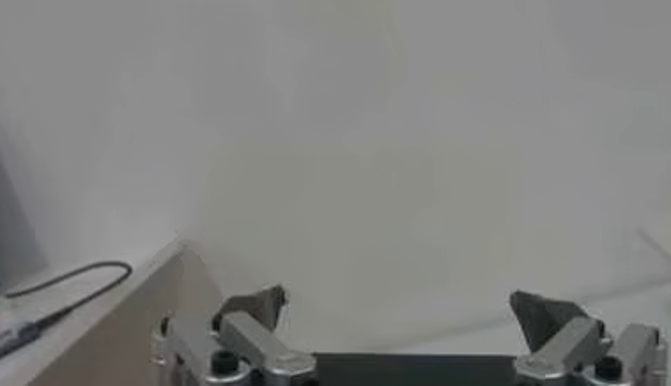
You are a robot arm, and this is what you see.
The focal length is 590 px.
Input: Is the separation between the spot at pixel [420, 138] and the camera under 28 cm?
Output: No
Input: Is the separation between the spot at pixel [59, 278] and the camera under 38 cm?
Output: No
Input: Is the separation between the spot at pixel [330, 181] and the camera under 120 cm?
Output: Yes
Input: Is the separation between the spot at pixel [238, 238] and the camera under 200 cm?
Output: Yes
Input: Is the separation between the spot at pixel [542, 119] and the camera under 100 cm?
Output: Yes
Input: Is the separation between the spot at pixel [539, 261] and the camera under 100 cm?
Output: Yes
